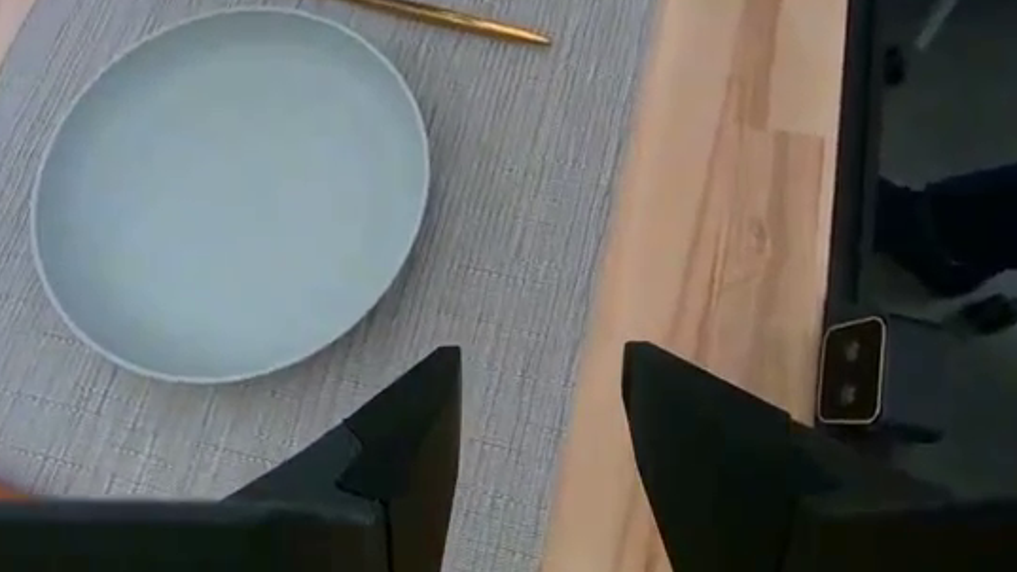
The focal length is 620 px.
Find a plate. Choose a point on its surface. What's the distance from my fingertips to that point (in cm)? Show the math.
Where the fingertips would meet: pixel (544, 372), depth ~ 11.0 cm
Plate: pixel (231, 184), depth ~ 31.8 cm
Forward = object depth - fingertip depth = 31.8 - 11.0 = 20.8 cm
Right of the fingertips ~ -14.3 cm
Down from the fingertips ~ -6.1 cm
Straight-line distance = sqrt(forward**2 + right**2 + down**2) = sqrt(20.8**2 + (-14.3)**2 + (-6.1)**2) = 26.0 cm
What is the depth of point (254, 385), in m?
0.295
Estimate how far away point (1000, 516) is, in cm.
3.7
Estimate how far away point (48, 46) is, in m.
0.357
